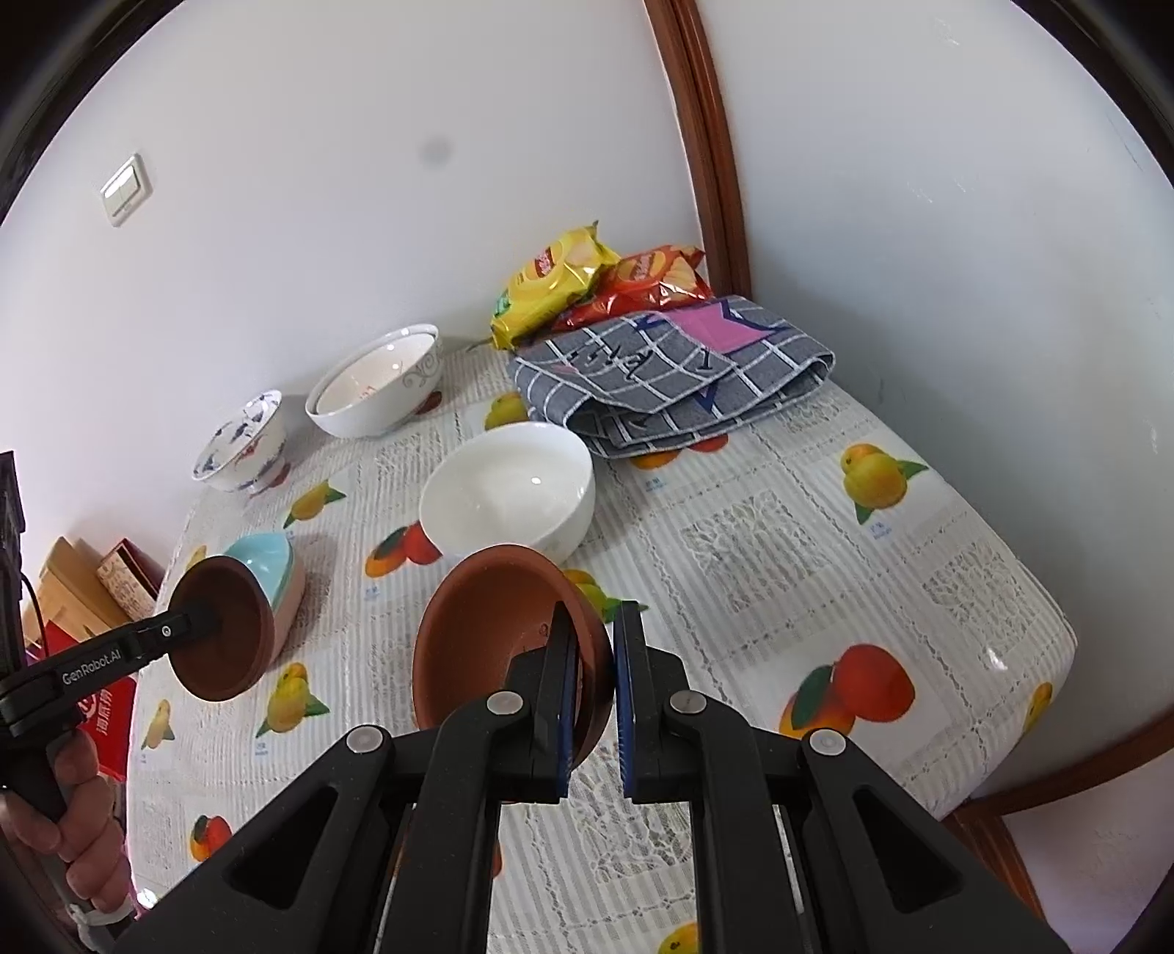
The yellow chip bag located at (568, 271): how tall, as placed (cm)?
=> 11.4 cm
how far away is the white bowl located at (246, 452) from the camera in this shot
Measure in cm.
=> 43.5 cm
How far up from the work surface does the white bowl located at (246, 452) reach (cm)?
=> 8.2 cm
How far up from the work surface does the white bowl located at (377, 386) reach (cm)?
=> 6.8 cm
